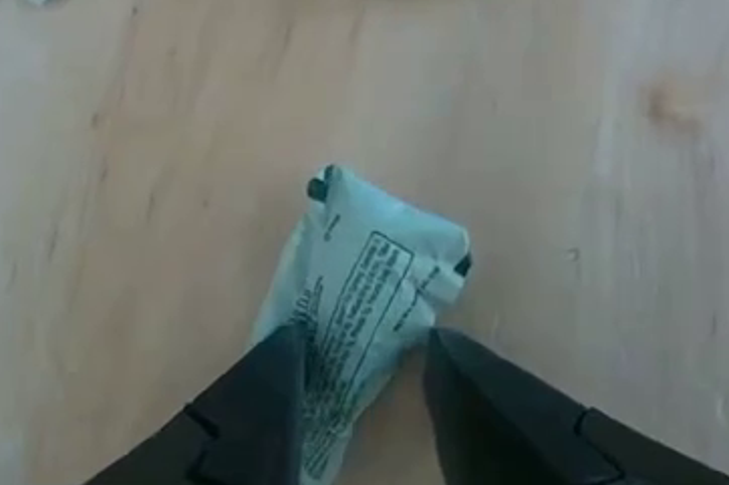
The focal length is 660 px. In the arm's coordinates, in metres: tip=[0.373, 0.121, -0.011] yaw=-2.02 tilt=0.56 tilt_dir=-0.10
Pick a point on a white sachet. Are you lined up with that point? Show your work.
White sachet: at (373, 264)
Going straight down, the gripper lands at: (380, 362)
Gap right in the image ≈ 0.000 m
Gap up in the image ≈ 0.017 m
Image right, in the arm's axes = (cos(yaw), sin(yaw)) = (cos(-2.02), sin(-2.02)) = (-0.434, -0.901)
Image up, in the arm's axes = (-sin(yaw), cos(yaw)) = (0.901, -0.434)
Move = gap right × image right + gap up × image up = 0.000 × (-0.434, -0.901) + 0.017 × (0.901, -0.434) = (0.015, -0.007) m
New position = tip + move = (0.373, 0.121) + (0.015, -0.007) = (0.388, 0.114) m
Distance to move = √(0.015² + (-0.007)²) = 0.017 m
Lined up (within 0.02 m)? 0.017 < 0.02, so yes
